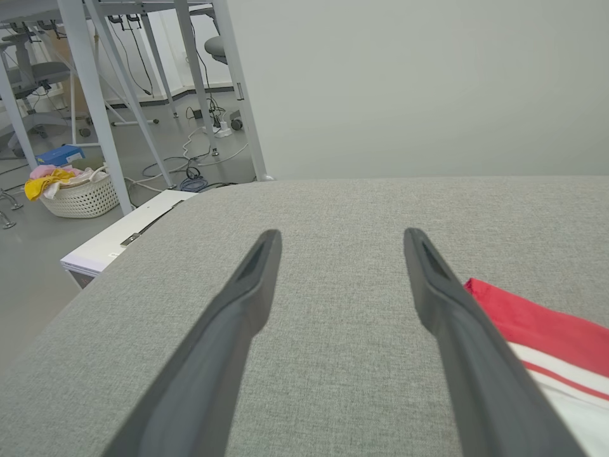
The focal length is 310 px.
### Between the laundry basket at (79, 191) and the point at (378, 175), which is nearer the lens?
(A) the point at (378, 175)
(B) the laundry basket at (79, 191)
A

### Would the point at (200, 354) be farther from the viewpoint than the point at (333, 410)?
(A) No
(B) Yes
A

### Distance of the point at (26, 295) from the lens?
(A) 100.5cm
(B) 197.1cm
A

